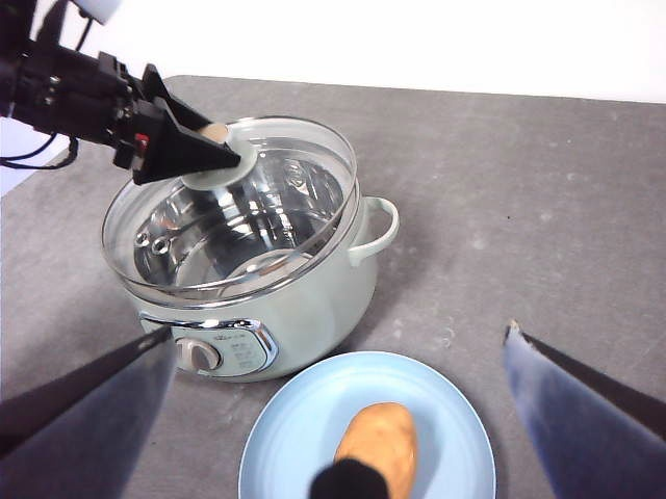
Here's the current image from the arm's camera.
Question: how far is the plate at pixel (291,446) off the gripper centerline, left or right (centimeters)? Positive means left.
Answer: 4.2

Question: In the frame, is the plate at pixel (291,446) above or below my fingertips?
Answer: below

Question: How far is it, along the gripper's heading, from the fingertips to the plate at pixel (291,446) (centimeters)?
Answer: 20.3

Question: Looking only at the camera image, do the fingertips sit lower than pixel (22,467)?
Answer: no

